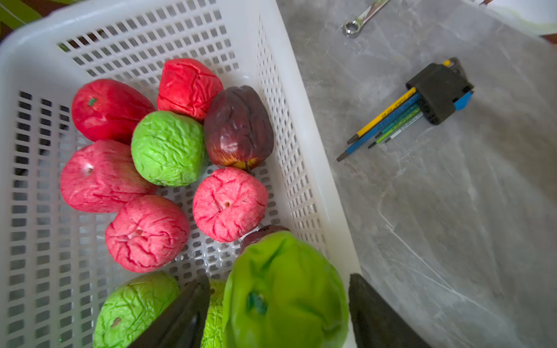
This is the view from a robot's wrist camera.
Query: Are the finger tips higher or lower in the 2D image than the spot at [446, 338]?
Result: higher
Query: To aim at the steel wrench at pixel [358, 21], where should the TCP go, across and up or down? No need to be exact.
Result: 11 cm to the right, then 14 cm up
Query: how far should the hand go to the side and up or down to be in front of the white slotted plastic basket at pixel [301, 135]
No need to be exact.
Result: 2 cm to the right, then 5 cm up
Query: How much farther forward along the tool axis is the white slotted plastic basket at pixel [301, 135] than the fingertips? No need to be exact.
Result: approx. 7 cm
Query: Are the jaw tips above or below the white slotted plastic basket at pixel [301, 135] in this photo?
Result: below
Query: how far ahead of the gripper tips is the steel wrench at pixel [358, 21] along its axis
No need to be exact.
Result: approx. 27 cm
